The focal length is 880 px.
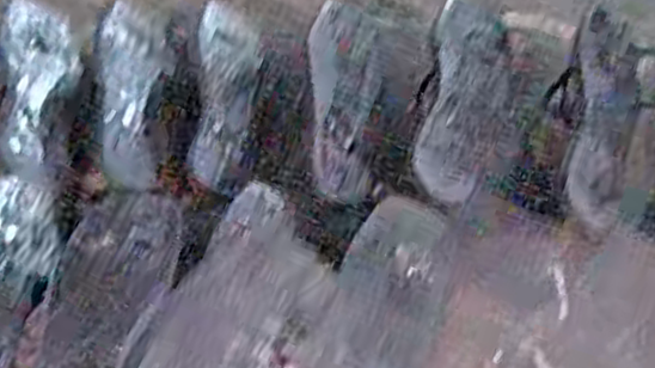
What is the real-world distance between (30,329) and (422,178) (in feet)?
1.108

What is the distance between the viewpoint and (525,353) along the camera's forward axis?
2.157 feet

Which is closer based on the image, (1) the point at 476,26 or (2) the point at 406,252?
(2) the point at 406,252

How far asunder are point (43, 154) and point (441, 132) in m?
0.359

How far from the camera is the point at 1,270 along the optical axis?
69.9 centimetres

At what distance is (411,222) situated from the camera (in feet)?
2.318

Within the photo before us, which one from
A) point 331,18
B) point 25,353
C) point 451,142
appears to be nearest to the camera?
point 25,353

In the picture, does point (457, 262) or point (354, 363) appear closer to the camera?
point (354, 363)

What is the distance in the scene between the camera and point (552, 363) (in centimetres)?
65.1

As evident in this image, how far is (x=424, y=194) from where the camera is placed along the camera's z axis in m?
0.730

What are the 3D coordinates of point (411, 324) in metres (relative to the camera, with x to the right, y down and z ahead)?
(0.063, 0.105, 0.656)

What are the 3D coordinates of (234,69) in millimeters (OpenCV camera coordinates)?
(-88, -109, 835)

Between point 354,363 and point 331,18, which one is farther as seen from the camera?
point 331,18

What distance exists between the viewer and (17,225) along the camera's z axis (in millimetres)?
728

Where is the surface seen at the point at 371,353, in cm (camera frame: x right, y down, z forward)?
(3.1, 12.1, 62.9)

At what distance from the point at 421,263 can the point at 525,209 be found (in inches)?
4.39

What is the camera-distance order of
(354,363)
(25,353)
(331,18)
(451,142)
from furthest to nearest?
(331,18) > (451,142) > (25,353) > (354,363)

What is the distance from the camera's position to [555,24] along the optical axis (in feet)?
2.884

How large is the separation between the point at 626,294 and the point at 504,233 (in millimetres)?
106

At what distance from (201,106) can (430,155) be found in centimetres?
22.6

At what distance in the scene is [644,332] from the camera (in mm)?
656

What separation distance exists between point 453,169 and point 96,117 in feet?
1.114

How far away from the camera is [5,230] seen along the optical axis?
0.719 m
